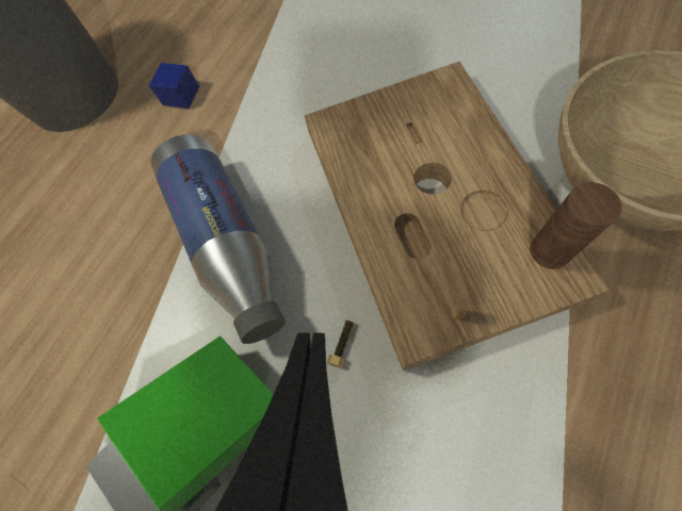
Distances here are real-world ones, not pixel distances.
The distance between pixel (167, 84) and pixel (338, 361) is 0.273 m.
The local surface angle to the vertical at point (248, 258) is 47°.
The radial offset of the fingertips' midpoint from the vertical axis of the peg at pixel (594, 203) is 0.152 m.
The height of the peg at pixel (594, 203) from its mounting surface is 0.061 m.
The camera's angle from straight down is 23°.
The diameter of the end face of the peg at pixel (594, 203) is 0.025 m.
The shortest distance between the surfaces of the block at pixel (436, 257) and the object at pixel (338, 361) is 0.019 m.
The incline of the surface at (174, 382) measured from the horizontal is 27°.
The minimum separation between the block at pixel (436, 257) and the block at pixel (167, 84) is 0.117 m.
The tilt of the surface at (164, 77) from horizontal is 0°.
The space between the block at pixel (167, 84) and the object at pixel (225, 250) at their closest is 0.073 m.
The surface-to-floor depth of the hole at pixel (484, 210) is 0.003 m.
